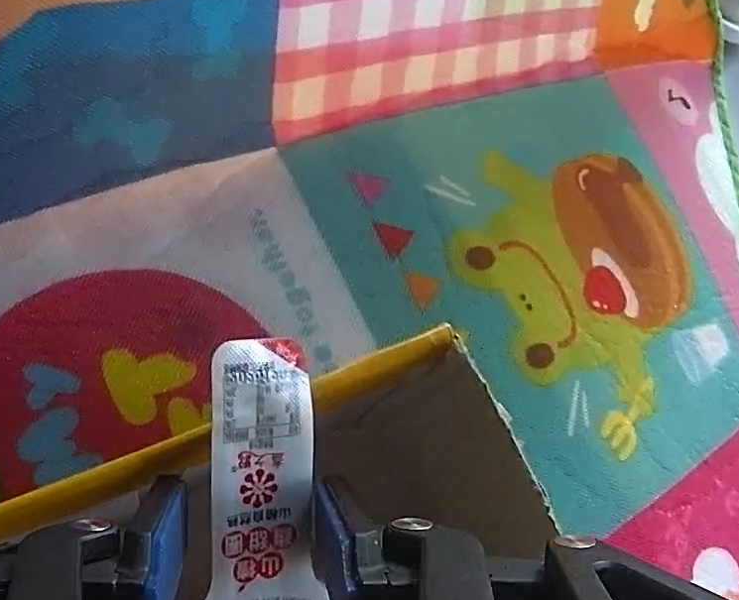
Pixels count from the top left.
Q1. Distance of the colourful cartoon play mat at x=98, y=76 from the lens? Use a full sentence.
A1. Seen from the camera, the colourful cartoon play mat at x=98, y=76 lies at a depth of 0.224 meters.

Q2. Along the viewing direction, how far away is the yellow cardboard box at x=495, y=453? Use a full sentence.
A2. The yellow cardboard box at x=495, y=453 has a depth from the camera of 0.187 meters.

Q3. Estimate depth: the spot at pixel x=692, y=391. Use a full sentence.
A3. Measured from the camera, the spot at pixel x=692, y=391 is 0.320 meters away.

Q4. Tell me how far into the scene the spot at pixel x=642, y=200 sits, measured from the camera. Use a full sentence.
A4. The photo places the spot at pixel x=642, y=200 at a depth of 0.354 meters.

Q5. How much further from the camera does the spot at pixel x=172, y=185 appear to be than the spot at pixel x=638, y=578? Use a full sentence.
A5. Along the depth axis, the spot at pixel x=172, y=185 lies beyond the spot at pixel x=638, y=578 by 0.177 meters.

Q6. How far away does the spot at pixel x=641, y=249 sit from the point where this was shot? Use a full sentence.
A6. From where the picture was taken, the spot at pixel x=641, y=249 is about 0.340 meters away.

Q7. What's the camera's distance to the spot at pixel x=387, y=31? Use a full sentence.
A7. From where the picture was taken, the spot at pixel x=387, y=31 is about 0.285 meters away.

